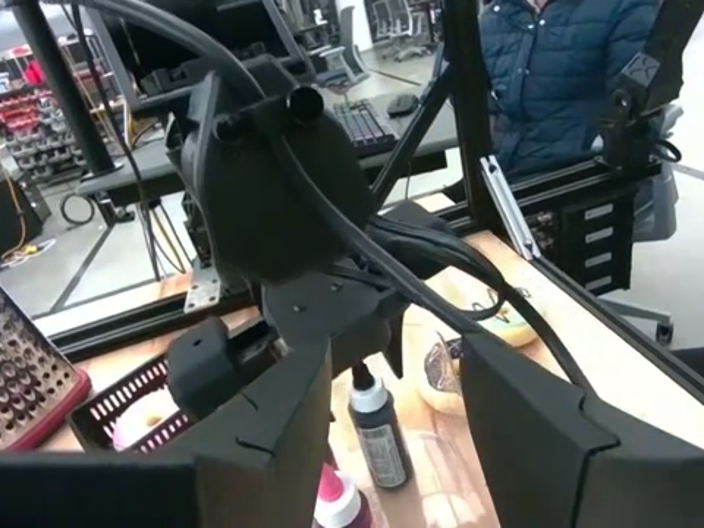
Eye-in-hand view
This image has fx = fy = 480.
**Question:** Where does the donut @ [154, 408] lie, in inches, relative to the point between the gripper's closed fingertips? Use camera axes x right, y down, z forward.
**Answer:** (-8.4, 4.8, 14.4)

